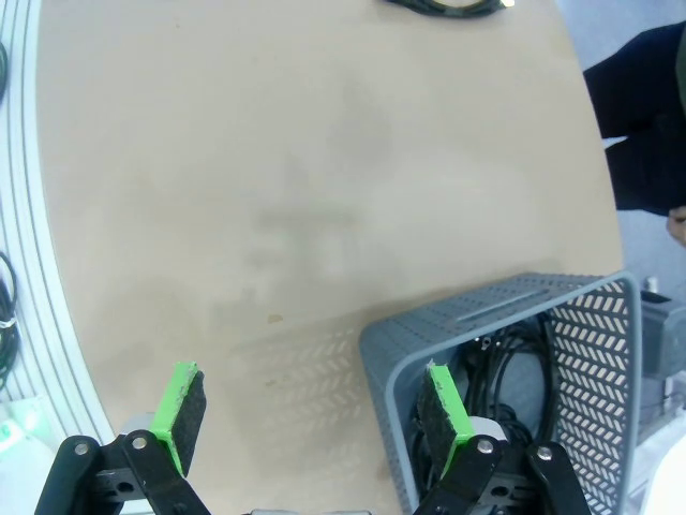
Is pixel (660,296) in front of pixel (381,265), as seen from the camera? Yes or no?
No.
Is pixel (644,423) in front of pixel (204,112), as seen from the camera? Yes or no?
No.
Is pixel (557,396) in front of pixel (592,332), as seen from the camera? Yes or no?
No.
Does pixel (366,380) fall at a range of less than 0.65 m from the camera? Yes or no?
Yes.
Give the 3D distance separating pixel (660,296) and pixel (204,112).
~1.621 m.
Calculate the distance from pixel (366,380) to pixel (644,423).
~2.054 m.
